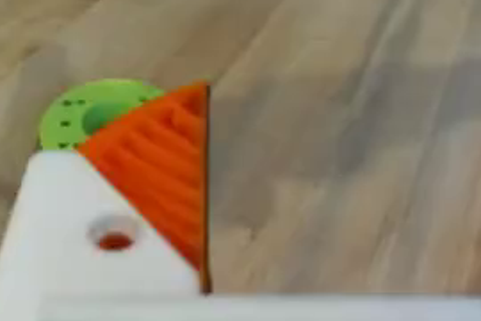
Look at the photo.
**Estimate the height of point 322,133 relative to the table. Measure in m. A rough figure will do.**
0.00m

